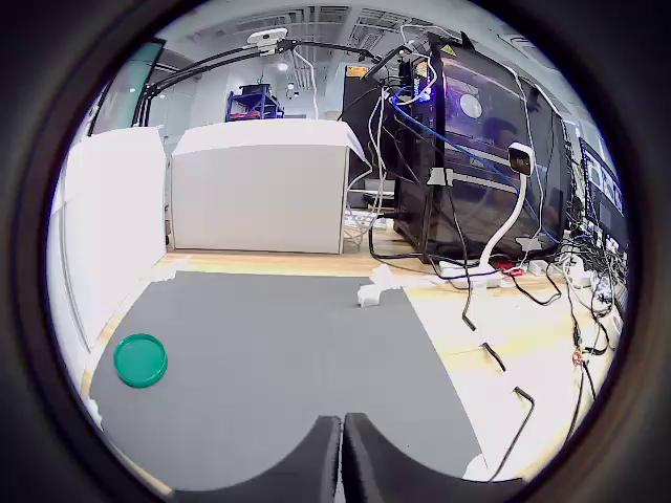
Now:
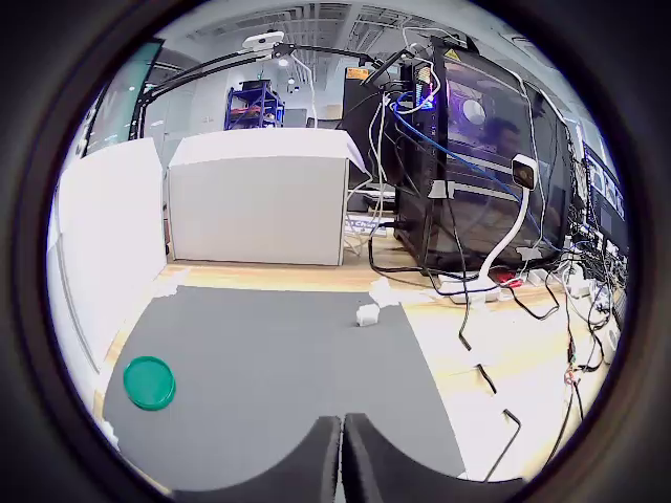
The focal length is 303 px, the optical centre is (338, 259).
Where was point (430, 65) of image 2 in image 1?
[427, 59]
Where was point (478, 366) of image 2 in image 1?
[484, 345]
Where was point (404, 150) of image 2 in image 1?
[403, 142]
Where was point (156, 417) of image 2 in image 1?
[144, 394]
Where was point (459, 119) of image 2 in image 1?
[457, 114]
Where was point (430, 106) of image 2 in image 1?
[428, 98]
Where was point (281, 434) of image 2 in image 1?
[277, 412]
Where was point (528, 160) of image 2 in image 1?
[525, 147]
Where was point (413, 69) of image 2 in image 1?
[411, 65]
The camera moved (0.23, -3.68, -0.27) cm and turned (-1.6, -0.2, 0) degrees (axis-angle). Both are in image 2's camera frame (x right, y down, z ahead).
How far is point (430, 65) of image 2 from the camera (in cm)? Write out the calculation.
In image 1: (427, 59)
Lens distortion: too large to triangulate
Depth: about 39.1 cm
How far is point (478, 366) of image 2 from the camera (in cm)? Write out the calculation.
In image 1: (484, 345)
Lens distortion: too large to triangulate
Depth: about 29.2 cm
